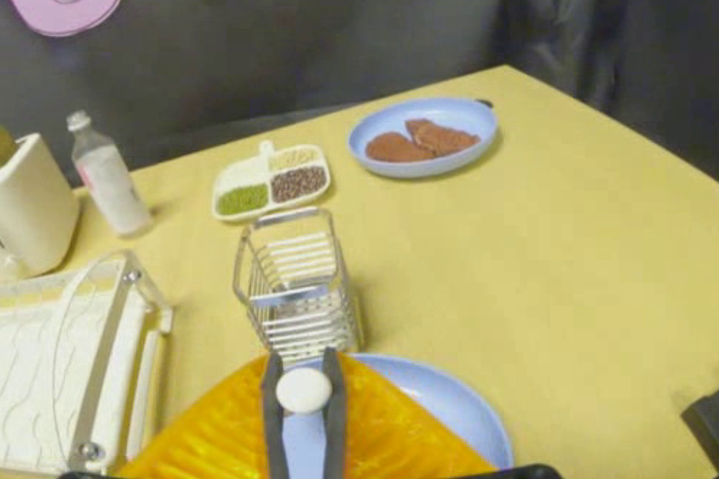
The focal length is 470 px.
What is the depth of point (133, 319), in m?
0.426
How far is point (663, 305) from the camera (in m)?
0.284
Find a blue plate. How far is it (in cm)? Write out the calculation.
Position in the image: (459, 114)
Opposite edges: (350, 146), (496, 129)
Apparent size = √((496 - 350)² + (146 - 129)²) = 147 px
Actual size ≈ 20.4 cm
Depth = focal length · actual size / apparent size = 470 · 20.4 / 147 = 65.2 cm
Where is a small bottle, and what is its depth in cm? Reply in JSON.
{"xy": [100, 165], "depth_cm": 57.9}
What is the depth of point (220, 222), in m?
0.608
